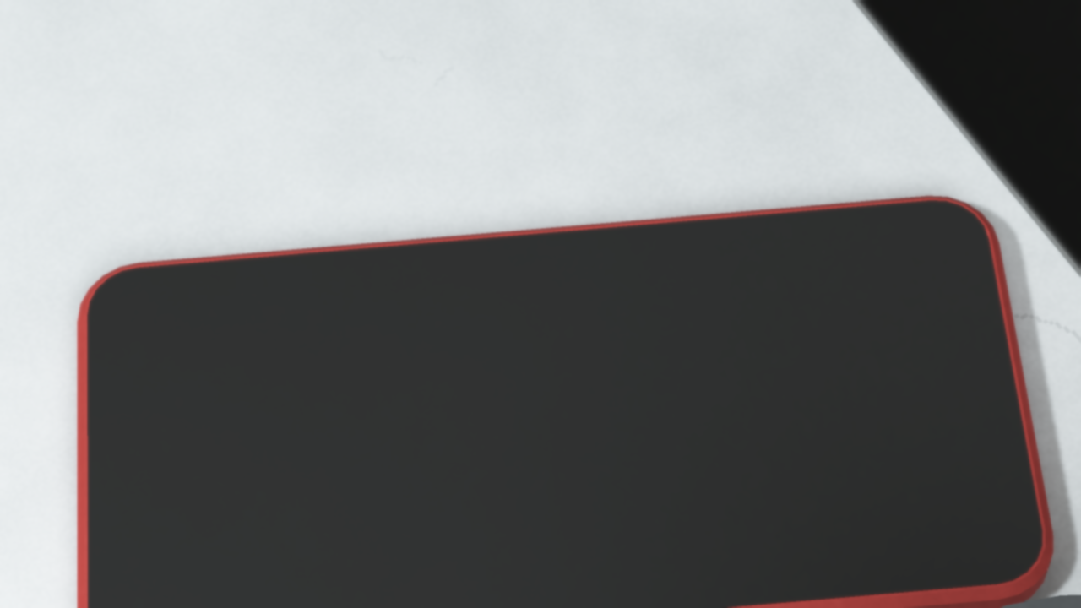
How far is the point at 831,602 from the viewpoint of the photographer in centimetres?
46.8

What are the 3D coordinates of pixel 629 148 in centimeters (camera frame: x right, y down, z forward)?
(1.6, -2.8, 52.2)

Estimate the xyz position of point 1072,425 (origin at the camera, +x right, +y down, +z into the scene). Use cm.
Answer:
(9.0, 2.1, 49.1)

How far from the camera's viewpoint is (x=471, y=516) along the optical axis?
47.7 centimetres

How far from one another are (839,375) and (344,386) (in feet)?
0.274

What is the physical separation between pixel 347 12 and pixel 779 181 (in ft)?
0.287

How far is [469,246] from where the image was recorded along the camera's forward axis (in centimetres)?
50.3

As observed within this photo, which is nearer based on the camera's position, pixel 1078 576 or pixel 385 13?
pixel 1078 576

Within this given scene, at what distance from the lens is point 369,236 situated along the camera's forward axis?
514 millimetres

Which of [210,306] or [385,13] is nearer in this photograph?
[210,306]

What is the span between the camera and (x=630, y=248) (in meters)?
0.502

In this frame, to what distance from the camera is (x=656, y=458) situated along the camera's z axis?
18.96 inches

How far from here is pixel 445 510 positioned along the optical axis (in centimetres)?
47.8

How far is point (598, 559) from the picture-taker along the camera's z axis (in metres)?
0.473

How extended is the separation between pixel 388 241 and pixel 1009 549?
123mm

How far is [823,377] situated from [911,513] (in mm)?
29

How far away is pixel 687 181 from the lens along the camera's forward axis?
0.518 m

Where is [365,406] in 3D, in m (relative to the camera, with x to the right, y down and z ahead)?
(-0.029, 0.017, 0.488)

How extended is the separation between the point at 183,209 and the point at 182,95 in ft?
0.081

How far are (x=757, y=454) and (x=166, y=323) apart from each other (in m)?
0.104
